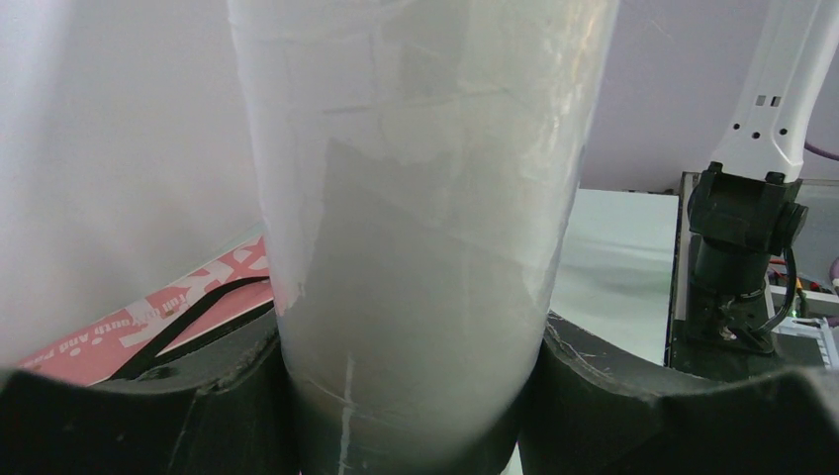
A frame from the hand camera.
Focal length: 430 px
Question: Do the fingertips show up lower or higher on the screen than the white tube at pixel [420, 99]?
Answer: Lower.

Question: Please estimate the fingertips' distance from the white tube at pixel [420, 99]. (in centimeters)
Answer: 10.0 centimeters.

